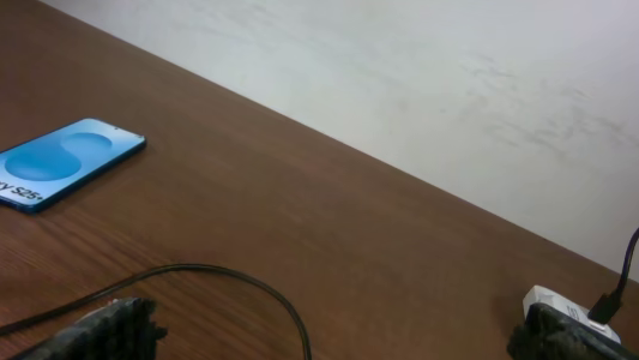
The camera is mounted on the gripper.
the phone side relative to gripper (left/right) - Left.
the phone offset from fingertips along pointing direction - 0.241 metres.
